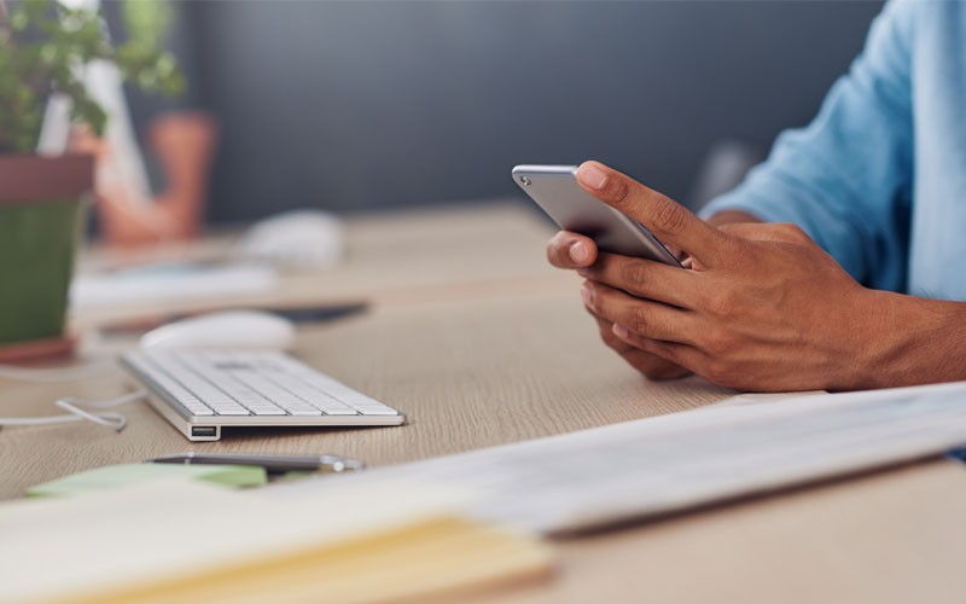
Depth reading at the black pen?
=> The black pen sits about 87.7 cm away.
Next, the distance between the green sticky note located at [147, 476] and the silver smartphone located at [588, 213].
=> approx 28.9 cm
Range to the green sticky note located at [147, 476]?
=> Estimated at 86.5 cm.
how about the white computer mouse located at [225, 332], is it farther than 66 cm from the camera
=> yep
Which is the more faraway one, the silver smartphone located at [588, 213] or pixel [45, 61]?
=> Pixel [45, 61] is further away.
Tell me if pixel [574, 242] is nearer to the camera than 240 cm.
=> yep
What's the camera's distance to pixel [29, 247]?
=> Its depth is about 138.4 cm.
Looking at this photo, what's the depth of pixel [892, 238]?
=> Maybe 138.7 cm.
